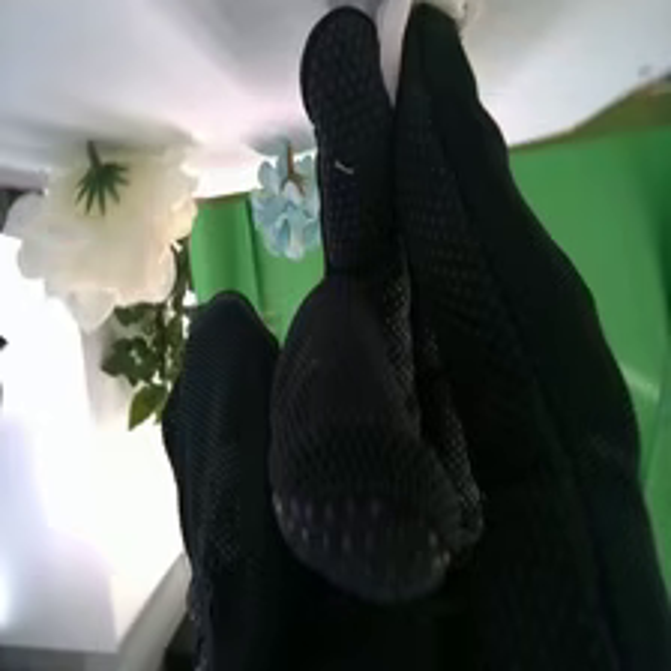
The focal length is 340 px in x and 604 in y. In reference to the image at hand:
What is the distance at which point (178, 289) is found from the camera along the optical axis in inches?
104.25

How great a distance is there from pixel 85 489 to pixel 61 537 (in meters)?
0.30

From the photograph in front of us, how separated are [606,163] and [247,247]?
116.4cm

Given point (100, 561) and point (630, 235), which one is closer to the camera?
point (630, 235)

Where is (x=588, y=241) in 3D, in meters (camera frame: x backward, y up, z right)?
(-1.012, 0.156, 0.754)

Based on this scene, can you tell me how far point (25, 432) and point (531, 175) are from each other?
3202 millimetres

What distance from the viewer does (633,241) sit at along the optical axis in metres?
1.00

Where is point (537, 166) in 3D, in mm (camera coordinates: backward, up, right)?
(-1003, 280, 593)

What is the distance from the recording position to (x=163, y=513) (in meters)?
2.90

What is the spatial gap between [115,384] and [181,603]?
4.297 ft

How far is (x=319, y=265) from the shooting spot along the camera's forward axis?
1241 mm

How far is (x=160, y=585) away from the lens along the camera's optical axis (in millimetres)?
2866

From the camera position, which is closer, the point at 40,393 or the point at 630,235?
the point at 630,235

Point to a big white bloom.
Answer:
[118,226]

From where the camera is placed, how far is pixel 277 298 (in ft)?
4.13

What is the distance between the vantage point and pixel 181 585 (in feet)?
10.05

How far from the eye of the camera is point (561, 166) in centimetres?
99.6
